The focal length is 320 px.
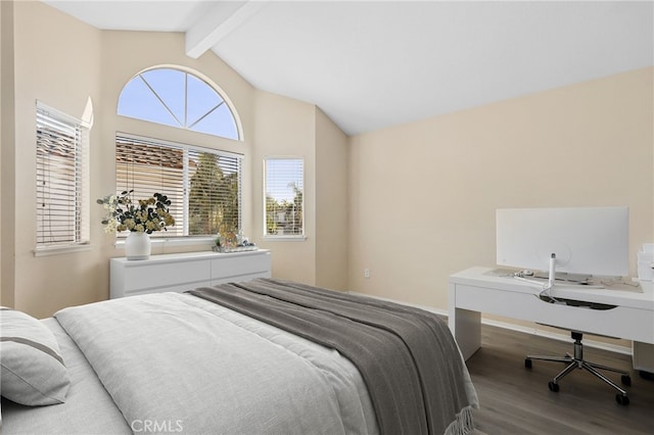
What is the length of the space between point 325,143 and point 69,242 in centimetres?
301

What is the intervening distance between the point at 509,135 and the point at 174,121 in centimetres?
368

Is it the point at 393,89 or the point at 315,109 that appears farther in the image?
the point at 315,109

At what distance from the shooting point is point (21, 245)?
7.56ft

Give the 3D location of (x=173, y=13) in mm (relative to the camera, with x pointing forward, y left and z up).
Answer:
(3180, 1523, 2018)

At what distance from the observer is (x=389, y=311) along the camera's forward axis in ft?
5.47

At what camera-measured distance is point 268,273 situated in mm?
3895

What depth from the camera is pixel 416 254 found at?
4.00m

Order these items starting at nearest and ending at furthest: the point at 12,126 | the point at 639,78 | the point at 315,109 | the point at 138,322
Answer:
the point at 138,322, the point at 12,126, the point at 639,78, the point at 315,109

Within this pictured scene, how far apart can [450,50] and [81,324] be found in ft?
10.7

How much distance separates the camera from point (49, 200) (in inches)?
102

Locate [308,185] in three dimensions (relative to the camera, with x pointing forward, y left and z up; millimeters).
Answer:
(4305, 253, 431)

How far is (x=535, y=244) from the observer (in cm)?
230

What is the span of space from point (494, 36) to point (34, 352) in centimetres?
334

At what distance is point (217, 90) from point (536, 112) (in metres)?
3.63

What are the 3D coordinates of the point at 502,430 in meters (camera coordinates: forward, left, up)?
(1.74, -0.95, -1.16)

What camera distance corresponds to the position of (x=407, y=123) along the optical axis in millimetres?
4086

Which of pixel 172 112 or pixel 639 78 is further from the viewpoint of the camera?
pixel 172 112

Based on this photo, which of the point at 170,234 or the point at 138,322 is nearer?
the point at 138,322

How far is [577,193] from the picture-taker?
2910mm

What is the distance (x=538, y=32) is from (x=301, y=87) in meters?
2.46

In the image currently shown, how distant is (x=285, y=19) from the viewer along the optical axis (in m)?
3.03

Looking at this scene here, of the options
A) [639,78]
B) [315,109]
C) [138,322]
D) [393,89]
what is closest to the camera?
[138,322]
